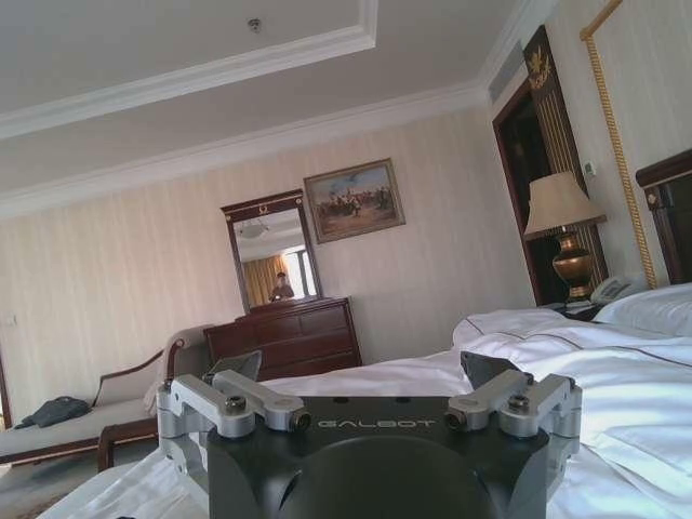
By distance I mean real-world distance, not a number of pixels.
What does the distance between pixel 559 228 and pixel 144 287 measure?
331.9cm

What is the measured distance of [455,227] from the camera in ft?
11.966

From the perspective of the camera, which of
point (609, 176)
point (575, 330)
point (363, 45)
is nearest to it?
point (575, 330)

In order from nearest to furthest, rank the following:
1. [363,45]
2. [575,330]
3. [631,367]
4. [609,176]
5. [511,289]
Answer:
[631,367] < [575,330] < [609,176] < [363,45] < [511,289]

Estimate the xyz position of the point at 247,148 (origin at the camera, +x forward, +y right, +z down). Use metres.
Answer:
(3.775, -0.839, -1.017)

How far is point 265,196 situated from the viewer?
12.316ft

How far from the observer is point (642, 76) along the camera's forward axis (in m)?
1.843

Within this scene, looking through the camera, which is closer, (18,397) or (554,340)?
(554,340)

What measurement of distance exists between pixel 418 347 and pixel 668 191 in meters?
2.226

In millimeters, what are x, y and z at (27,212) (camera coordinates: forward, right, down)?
(3839, -2866, -459)

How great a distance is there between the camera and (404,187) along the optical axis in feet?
12.111

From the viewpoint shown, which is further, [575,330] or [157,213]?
[157,213]

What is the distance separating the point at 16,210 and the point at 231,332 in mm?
2433

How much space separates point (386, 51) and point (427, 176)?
114.5cm

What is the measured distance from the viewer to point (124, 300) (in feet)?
12.351

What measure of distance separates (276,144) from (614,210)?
8.714 feet

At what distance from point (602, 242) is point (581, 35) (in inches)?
44.19

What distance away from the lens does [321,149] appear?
3.748 metres

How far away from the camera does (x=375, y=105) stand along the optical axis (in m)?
3.697

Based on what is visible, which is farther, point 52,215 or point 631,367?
point 52,215

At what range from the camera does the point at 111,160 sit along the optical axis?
360.6 centimetres

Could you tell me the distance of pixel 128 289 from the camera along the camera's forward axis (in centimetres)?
376.8

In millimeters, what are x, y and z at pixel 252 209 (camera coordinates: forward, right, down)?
(3689, -771, -465)
